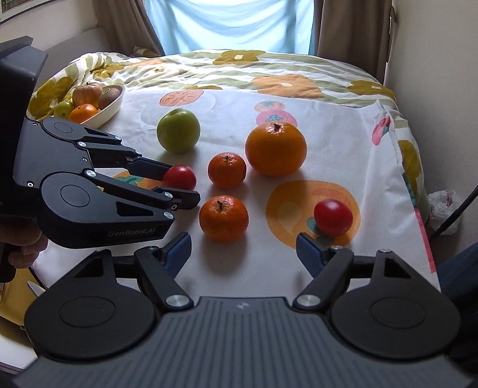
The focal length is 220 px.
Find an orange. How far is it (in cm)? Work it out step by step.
Location: (276, 147)
Endpoints: (245, 149), (306, 149)
Size in the image = 306 - 245 = 61 px
Physical size ~ 6.0 cm
Depth = focal length * physical size / size in the image = 220 * 6.0 / 61 = 21.6 cm
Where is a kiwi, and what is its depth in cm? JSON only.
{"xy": [110, 95], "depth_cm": 34.3}
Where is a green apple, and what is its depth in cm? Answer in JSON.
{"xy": [178, 132], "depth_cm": 23.6}
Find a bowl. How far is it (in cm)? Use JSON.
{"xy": [95, 121], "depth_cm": 30.6}
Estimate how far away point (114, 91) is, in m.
0.35
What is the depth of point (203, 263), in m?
0.17
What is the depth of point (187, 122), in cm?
23.8
